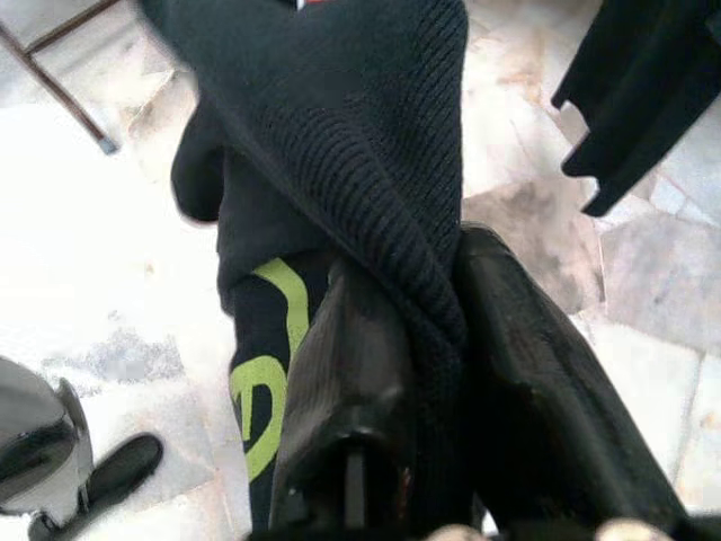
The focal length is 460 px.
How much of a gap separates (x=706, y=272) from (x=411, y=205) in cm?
111.7

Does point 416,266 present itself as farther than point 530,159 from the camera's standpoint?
No

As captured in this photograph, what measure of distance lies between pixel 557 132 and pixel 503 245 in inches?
45.04

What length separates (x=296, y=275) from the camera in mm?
114

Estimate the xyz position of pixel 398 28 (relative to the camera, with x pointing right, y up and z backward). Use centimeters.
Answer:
(0.6, 4.0, -7.5)

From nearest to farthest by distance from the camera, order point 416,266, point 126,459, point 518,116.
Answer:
point 416,266 → point 126,459 → point 518,116

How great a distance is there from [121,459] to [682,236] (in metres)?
1.14

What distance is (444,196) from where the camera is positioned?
72 mm

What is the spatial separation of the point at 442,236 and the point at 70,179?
3.410 feet

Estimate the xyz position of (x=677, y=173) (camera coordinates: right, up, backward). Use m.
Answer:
(0.737, 0.217, -1.046)

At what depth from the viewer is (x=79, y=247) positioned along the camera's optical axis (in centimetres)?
84.9

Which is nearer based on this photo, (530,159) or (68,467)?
(68,467)

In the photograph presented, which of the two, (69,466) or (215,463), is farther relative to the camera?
(215,463)

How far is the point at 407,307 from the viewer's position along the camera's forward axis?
0.199ft

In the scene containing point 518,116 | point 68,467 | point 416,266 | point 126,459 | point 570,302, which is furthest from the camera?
point 518,116

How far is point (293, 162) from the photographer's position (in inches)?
2.77

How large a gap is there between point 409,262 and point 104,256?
3.018ft

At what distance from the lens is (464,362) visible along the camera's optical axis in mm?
62

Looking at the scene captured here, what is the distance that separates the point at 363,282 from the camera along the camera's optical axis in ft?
0.20

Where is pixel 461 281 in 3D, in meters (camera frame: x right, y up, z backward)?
(0.015, -0.002, -0.068)

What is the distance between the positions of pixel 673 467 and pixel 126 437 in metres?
0.90

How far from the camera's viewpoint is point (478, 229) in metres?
0.08

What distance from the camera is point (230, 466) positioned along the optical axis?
706 millimetres
